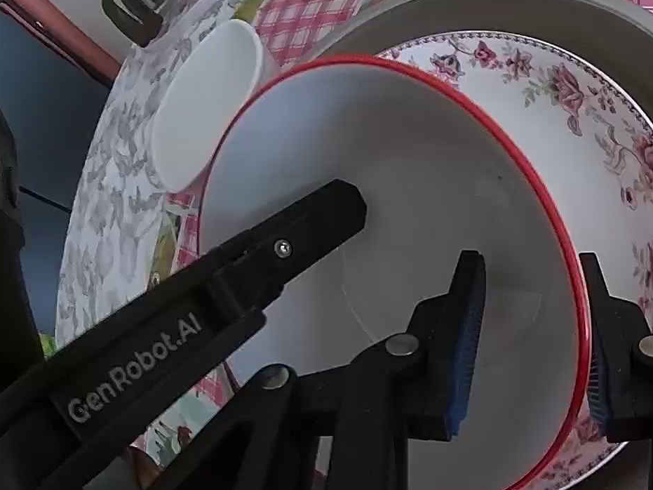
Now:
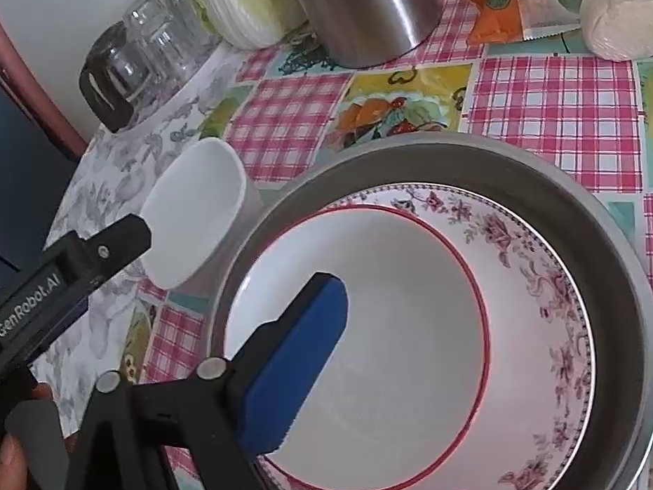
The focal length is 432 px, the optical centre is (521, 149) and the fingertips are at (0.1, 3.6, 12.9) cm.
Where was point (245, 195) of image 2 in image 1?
[261, 71]
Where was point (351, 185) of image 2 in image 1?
[383, 42]
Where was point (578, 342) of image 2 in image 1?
out of view
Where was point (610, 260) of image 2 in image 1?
out of view
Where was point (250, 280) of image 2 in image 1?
[230, 143]
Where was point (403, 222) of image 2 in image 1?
[422, 84]
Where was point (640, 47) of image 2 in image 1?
out of view
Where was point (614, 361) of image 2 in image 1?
out of view
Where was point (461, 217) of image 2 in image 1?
[518, 73]
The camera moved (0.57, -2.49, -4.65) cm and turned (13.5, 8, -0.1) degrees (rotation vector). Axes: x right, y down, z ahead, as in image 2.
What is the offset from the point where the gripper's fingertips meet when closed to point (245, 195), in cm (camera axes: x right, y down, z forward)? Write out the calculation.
In image 1: (261, 71)
Lens distortion: too large to triangulate
Estimated depth ≈ 23.0 cm
Right of the camera ≈ -17.4 cm
Down from the camera ≈ 2.9 cm
Offset = (right, down, depth) - fingertips = (-17.4, 2.9, 23.0) - (0.1, 3.6, 12.9) = (-17.5, -0.7, 10.1) cm
Is that point where the fingertips would close? no
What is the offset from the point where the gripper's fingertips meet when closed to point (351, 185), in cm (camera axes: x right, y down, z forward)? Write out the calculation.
In image 1: (383, 42)
Lens distortion: too large to triangulate
Estimated depth ≈ 22.9 cm
Right of the camera ≈ -9.6 cm
Down from the camera ≈ 2.0 cm
Offset = (right, down, depth) - fingertips = (-9.6, 2.0, 22.9) - (0.1, 3.6, 12.9) = (-9.7, -1.6, 10.0) cm
Is that point where the fingertips would close? no
